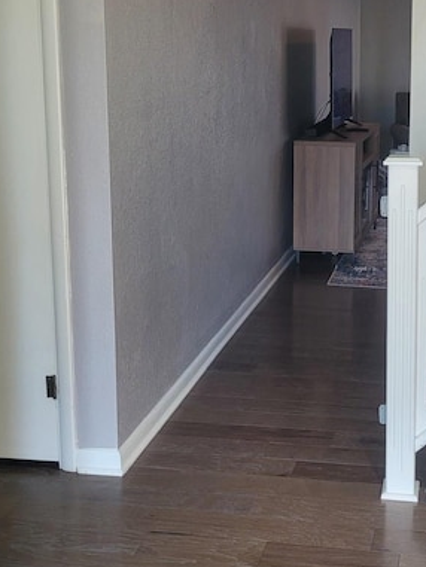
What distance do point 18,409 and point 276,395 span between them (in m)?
1.10

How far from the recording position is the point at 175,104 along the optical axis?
350 centimetres

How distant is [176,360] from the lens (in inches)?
148

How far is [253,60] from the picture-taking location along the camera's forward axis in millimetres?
4659

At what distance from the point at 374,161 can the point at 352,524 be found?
3891mm

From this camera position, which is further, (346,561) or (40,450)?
(40,450)

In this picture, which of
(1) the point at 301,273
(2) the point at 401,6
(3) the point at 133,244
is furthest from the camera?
(2) the point at 401,6

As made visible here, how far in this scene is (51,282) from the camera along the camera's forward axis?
121 inches

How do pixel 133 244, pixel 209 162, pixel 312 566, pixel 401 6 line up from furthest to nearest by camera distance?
pixel 401 6
pixel 209 162
pixel 133 244
pixel 312 566

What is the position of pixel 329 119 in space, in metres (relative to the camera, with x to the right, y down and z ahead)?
(0.78, -1.09, 5.92)

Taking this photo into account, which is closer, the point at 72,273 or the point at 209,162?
the point at 72,273

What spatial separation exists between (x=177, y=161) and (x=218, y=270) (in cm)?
81

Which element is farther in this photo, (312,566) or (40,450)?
(40,450)

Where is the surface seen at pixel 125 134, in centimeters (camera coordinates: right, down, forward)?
(-29, -50, 305)

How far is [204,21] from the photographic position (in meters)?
3.79

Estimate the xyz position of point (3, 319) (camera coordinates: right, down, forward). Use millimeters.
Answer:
(-689, 111, 3137)

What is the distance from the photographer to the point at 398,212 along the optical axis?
2.71 m

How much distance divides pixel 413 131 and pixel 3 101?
4.72 feet

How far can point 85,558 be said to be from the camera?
8.94 ft

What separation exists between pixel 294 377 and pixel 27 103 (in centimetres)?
176

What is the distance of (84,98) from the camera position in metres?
2.88

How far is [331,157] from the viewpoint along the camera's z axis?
18.0 ft

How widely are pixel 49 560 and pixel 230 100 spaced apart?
7.62ft
